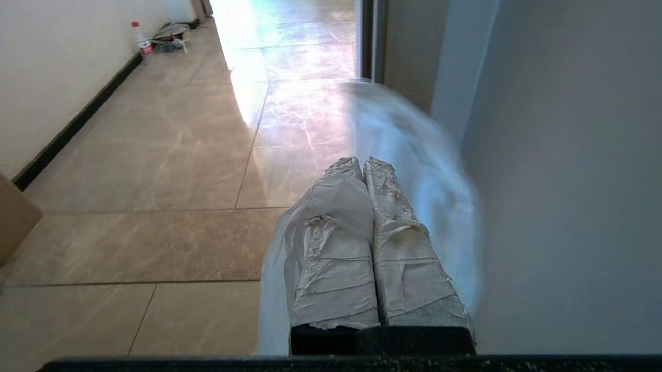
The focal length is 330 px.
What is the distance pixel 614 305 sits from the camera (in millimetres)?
261

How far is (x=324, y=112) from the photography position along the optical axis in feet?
4.604

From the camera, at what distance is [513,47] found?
1.256ft

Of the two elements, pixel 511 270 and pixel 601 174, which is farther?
pixel 511 270

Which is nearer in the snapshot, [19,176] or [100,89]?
[19,176]

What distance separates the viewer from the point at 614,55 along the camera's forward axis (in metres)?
0.246

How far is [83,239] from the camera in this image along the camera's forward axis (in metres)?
0.981

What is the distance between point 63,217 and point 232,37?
1.455m

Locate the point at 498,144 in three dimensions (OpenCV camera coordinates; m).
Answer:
(0.217, -0.055, 0.434)

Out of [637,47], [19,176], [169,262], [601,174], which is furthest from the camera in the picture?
[19,176]

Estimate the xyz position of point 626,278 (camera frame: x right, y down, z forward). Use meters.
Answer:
(0.221, 0.069, 0.248)

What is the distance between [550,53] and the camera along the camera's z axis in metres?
0.318

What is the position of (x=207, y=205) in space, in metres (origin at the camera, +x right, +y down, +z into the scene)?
(-0.391, 0.057, 1.053)

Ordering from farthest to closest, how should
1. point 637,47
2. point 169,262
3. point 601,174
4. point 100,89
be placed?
point 100,89 > point 169,262 > point 601,174 > point 637,47

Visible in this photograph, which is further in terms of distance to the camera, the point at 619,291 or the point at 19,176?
the point at 19,176

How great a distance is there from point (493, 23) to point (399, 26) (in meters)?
0.125

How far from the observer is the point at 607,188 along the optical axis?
0.259 meters

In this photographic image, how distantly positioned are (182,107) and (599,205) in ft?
5.072

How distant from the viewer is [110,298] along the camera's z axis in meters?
0.838

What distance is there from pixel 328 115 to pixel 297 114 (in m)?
0.129

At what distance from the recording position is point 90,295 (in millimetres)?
848

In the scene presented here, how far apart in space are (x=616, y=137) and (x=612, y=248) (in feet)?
0.283
